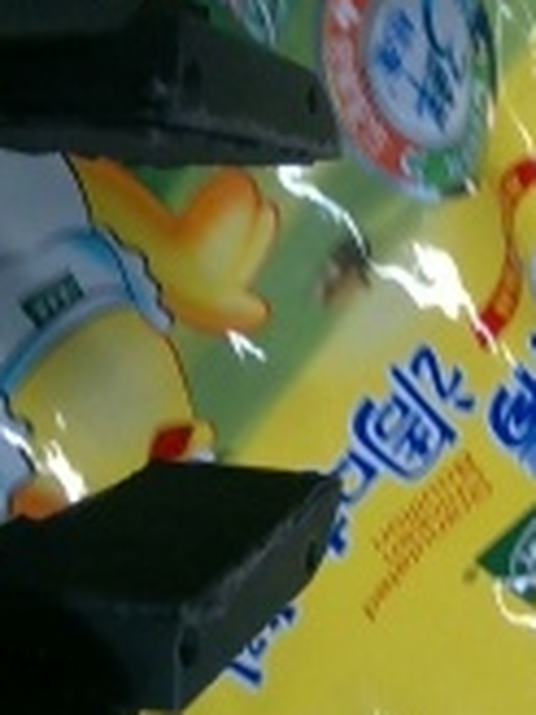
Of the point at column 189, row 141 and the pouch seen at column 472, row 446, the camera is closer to the point at column 189, row 141.
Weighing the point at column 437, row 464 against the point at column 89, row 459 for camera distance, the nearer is the point at column 89, row 459.
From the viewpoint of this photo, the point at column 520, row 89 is 159 millimetres away.
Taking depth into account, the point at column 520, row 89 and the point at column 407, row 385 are 57 millimetres apart.
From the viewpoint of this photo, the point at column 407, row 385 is 147 millimetres away.
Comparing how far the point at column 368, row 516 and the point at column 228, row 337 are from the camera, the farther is the point at column 368, row 516.
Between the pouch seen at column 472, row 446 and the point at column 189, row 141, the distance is 93 millimetres.
